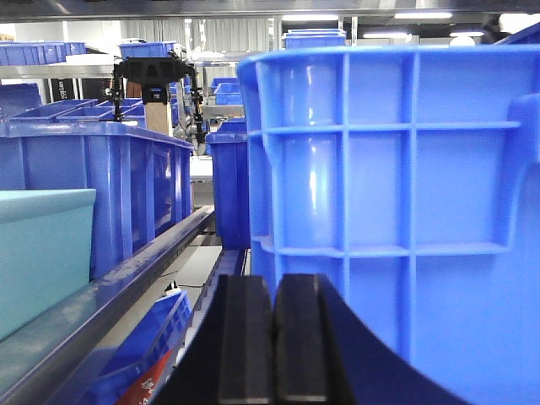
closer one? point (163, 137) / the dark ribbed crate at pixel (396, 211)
dark ribbed crate at pixel (396, 211)

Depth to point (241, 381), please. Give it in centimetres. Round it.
7

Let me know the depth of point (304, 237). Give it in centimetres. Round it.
21

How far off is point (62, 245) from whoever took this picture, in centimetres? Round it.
37

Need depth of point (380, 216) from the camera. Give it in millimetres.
204

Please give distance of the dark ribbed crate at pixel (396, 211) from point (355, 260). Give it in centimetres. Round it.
3

